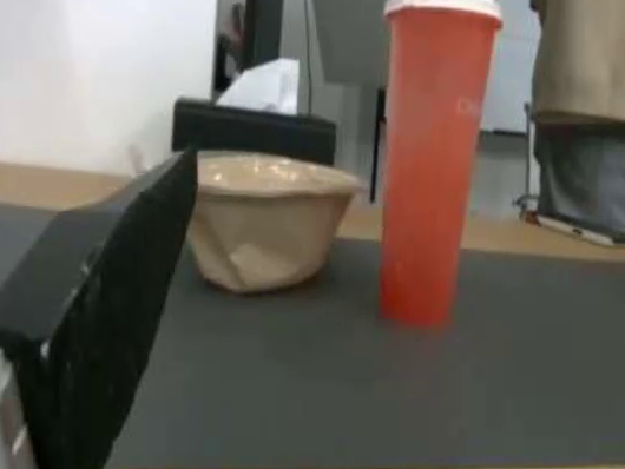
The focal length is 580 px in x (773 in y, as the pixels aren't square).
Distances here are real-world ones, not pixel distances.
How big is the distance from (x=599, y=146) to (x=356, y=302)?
1.111 meters

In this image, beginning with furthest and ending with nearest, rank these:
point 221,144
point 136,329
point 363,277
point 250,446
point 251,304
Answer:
point 221,144
point 363,277
point 251,304
point 250,446
point 136,329

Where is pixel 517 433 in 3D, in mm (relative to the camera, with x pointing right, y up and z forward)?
(112, -81, 308)

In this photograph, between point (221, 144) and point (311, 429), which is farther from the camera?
point (221, 144)

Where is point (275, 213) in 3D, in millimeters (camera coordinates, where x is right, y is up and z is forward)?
(-26, 12, 419)

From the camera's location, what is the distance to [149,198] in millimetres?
108

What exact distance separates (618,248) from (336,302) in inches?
20.72

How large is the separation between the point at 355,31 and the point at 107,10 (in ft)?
4.242

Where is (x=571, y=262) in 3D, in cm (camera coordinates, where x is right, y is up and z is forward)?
(31.1, -2.5, 66.2)

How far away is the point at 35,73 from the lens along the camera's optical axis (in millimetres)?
812

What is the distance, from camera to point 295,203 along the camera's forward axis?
0.421 metres

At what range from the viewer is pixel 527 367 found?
0.381m

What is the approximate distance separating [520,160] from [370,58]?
1.422m

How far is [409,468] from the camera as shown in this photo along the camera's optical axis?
27.4cm

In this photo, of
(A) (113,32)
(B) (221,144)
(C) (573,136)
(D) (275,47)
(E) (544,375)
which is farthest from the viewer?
(C) (573,136)

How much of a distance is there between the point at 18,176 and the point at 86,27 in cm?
18.4

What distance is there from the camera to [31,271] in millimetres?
90

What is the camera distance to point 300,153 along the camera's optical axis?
2.345 feet

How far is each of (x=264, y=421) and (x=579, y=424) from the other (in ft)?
0.589

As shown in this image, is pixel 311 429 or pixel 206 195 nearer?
pixel 311 429

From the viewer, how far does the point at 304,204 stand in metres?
0.427

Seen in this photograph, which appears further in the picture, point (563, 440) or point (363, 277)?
point (363, 277)

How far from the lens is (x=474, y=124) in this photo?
400 mm
